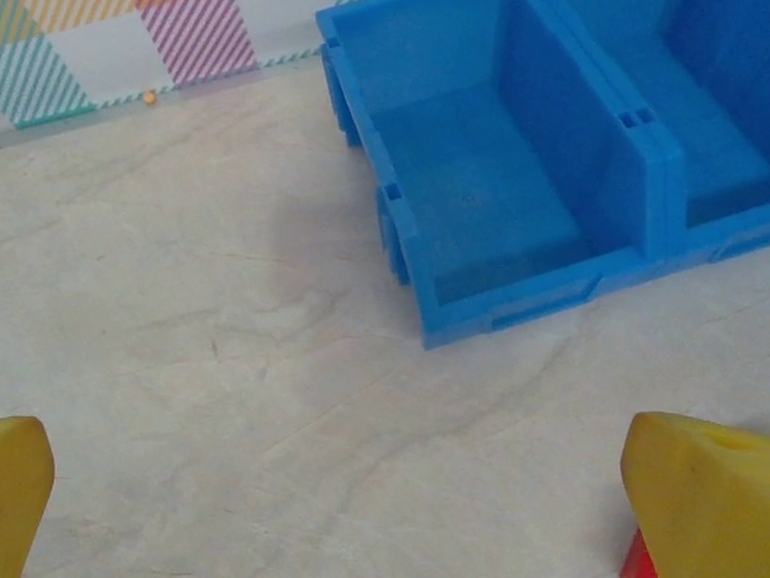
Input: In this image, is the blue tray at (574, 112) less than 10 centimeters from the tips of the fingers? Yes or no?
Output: No.
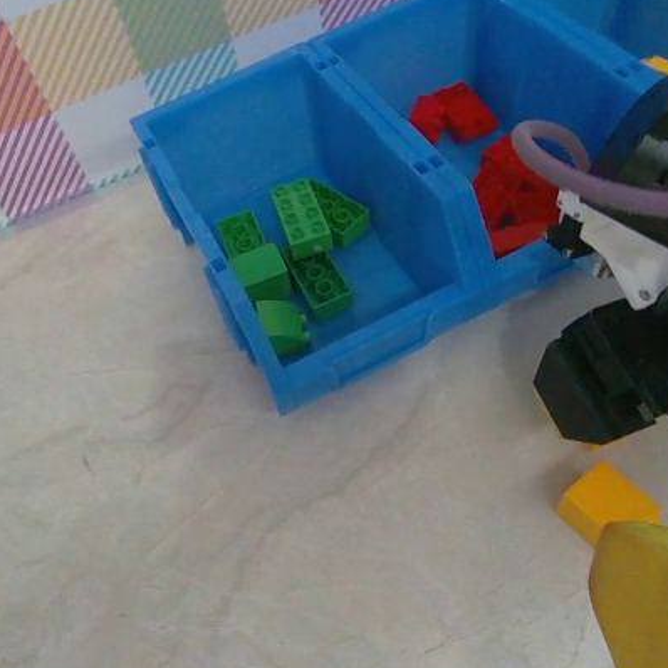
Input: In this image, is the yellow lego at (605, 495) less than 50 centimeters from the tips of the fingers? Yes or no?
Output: Yes.
